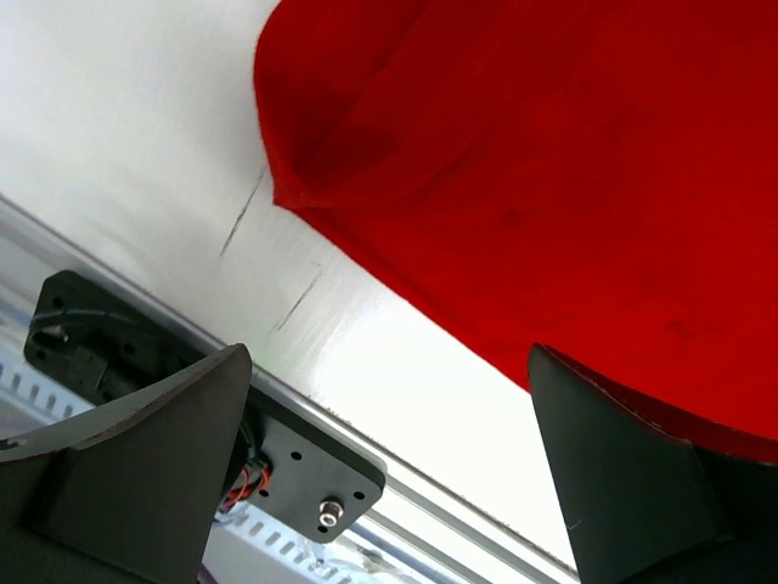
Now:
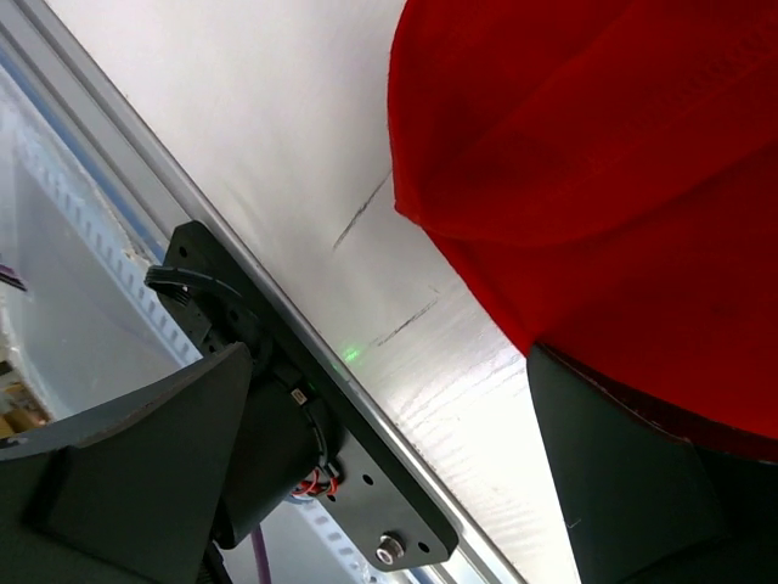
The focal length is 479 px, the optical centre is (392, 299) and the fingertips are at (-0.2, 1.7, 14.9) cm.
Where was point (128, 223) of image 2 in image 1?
out of view
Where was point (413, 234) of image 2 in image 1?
[292, 222]
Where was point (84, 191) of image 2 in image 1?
out of view
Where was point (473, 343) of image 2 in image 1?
[357, 298]
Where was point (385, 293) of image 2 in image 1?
[276, 282]
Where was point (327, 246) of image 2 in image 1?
[214, 256]
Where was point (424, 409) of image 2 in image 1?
[330, 372]
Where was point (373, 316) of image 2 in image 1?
[269, 306]
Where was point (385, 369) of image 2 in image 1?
[289, 349]
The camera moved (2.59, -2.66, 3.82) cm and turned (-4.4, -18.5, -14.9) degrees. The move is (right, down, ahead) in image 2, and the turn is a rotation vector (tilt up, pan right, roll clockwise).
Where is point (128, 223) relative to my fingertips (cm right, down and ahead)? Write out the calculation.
Same point in image 1: out of view, so can't triangulate
Depth by eye ≈ 27.1 cm
Right of the camera ≈ -15.1 cm
Down from the camera ≈ -4.4 cm
From the fingertips = (right, down, depth) - fingertips = (-15.1, -4.4, 27.1) - (-0.2, 1.7, 14.9) = (-14.9, -6.1, 12.2) cm
Between the fingers? no
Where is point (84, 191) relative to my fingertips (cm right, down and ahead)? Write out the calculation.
Same point in image 1: out of view, so can't triangulate
Depth by eye ≈ 29.4 cm
Right of the camera ≈ -19.2 cm
Down from the camera ≈ -6.7 cm
From the fingertips = (right, down, depth) - fingertips = (-19.2, -6.7, 29.4) - (-0.2, 1.7, 14.9) = (-19.0, -8.4, 14.5) cm
Between the fingers? no
